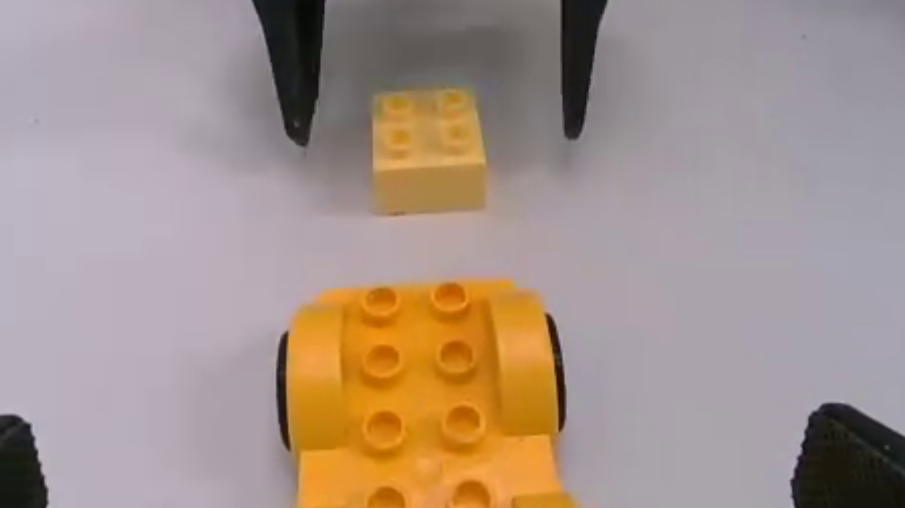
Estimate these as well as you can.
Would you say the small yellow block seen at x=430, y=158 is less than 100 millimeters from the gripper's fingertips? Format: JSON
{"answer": false}
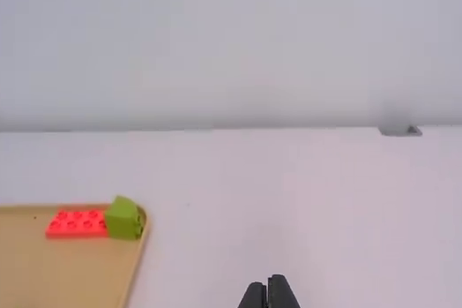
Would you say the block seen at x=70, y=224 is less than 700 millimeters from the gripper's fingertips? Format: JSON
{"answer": true}
